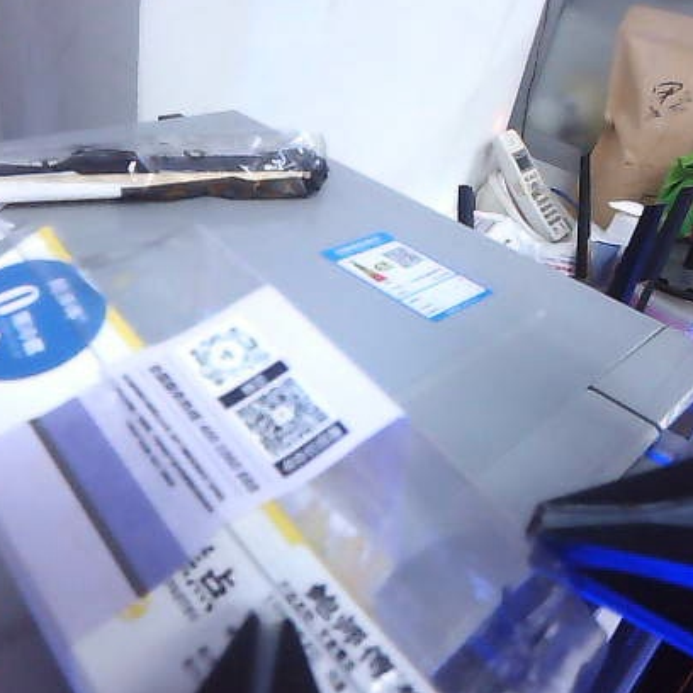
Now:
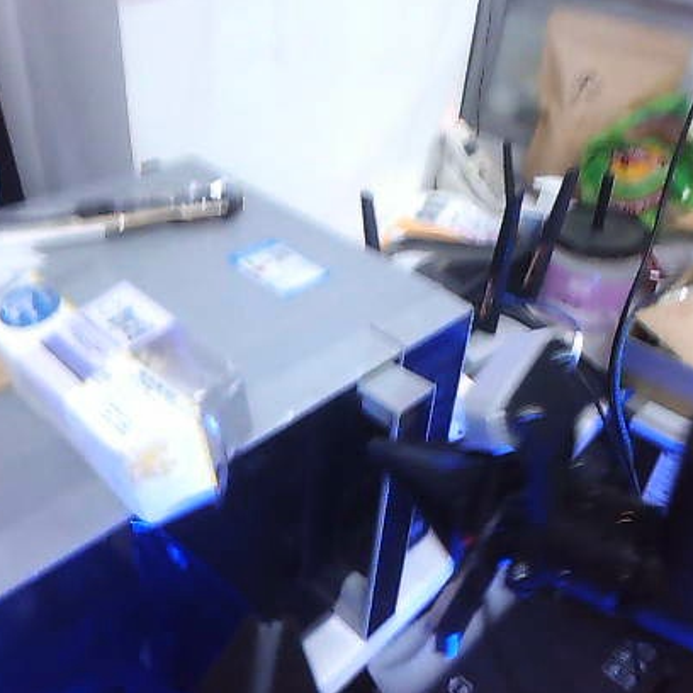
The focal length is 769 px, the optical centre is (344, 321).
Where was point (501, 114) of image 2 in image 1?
[543, 129]
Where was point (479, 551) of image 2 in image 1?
out of view
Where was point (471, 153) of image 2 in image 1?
[524, 169]
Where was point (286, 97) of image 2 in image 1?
[334, 65]
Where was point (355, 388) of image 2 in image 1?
hidden
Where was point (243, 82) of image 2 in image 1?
[289, 34]
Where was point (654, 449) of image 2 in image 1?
out of view
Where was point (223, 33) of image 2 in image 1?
out of view
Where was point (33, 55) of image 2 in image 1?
out of view
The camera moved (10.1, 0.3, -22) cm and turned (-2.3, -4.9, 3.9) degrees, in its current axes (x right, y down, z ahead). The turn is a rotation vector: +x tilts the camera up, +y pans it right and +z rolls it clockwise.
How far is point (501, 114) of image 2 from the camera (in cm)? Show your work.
Match in image 1: (543, 129)
Lens distortion: small
Without the rotation = (543, 129) rotated by (2.3, 4.9, -3.9) degrees = (602, 74)
Shift in x = 602 − 501 = 101 px
Pixels from centre = 602 − 344 = 258 px
Depth = (focal length × move right − pixels from centre × move ahead) / shift = (769 × 10.1 − 258 × (-22)) / 101 = (7766.9 − (-5676)) / 101 = 13442.9 / 101 = 133.1 cm
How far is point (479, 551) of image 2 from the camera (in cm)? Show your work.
Match in image 1: out of view, so can't triangulate
Estimated depth ≈ 37.2 cm
